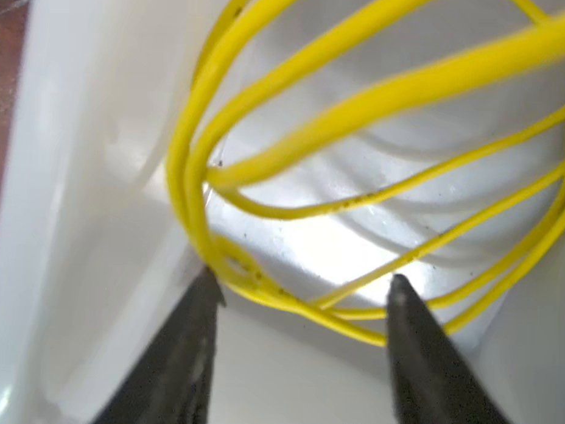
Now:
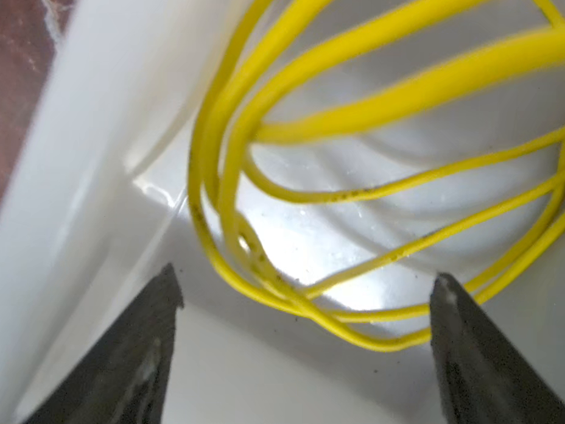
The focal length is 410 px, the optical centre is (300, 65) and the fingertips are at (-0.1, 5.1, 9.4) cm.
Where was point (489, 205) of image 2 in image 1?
[505, 194]
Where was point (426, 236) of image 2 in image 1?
[444, 232]
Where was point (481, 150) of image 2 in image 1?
[484, 139]
